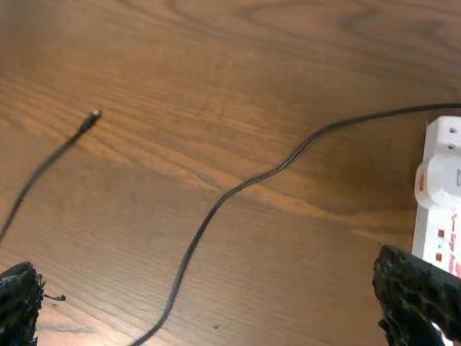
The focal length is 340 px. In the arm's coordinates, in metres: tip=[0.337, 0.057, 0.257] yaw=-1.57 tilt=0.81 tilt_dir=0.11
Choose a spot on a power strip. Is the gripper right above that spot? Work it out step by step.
Power strip: pixel (456, 237)
Going straight down, the gripper lands at: (226, 287)
Gap right in the picture ≈ 0.213 m
Gap up in the picture ≈ 0.043 m
Picture right, in the arm's axes = (cos(yaw), sin(yaw)) = (cos(-1.57), sin(-1.57)) = (0.001, -1.000)
Picture up, in the arm's axes = (-sin(yaw), cos(yaw)) = (1.000, 0.001)
Move = gap right × picture right + gap up × picture up = 0.213 × (0.001, -1.000) + 0.043 × (1.000, 0.001) = (0.043, -0.213) m
New position = tip + move = (0.337, 0.057) + (0.043, -0.213) = (0.380, -0.156) m
Length of the move = √(0.043² + (-0.213)²) = 0.217 m
Lined up (within 0.02 m)? 0.217 ≥ 0.02, so no
